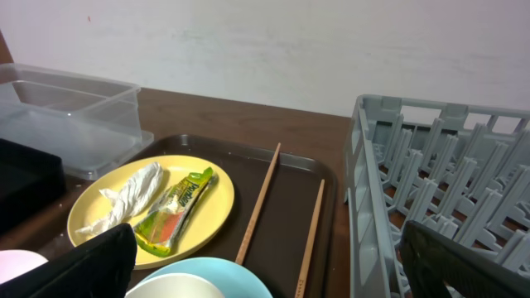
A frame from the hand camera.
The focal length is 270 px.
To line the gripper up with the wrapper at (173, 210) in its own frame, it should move 10.7 centimetres left and 13.0 centimetres down.
